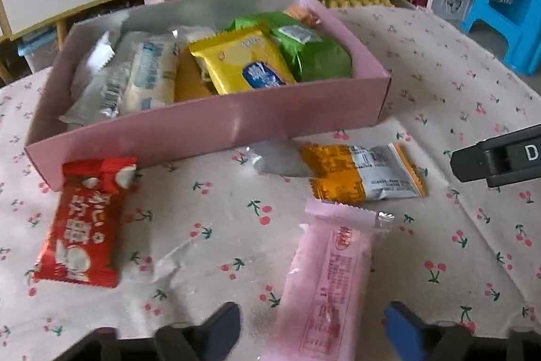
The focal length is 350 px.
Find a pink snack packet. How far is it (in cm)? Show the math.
Position in the image: (323, 298)
Opposite edges: (282, 296), (360, 309)
Size in the image = sqrt((360 - 282)^2 + (309 - 296)^2) = 79 px
True size ≈ 3.4 cm
Depth = focal length * true size / size in the image = 350 * 3.4 / 79 = 15.1 cm
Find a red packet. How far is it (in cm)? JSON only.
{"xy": [84, 221], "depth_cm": 15.8}
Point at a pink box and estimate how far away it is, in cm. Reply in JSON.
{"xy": [222, 122], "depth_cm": 20.4}
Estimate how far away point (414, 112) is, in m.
0.27
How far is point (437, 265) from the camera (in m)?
0.19
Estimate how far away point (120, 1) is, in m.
0.75
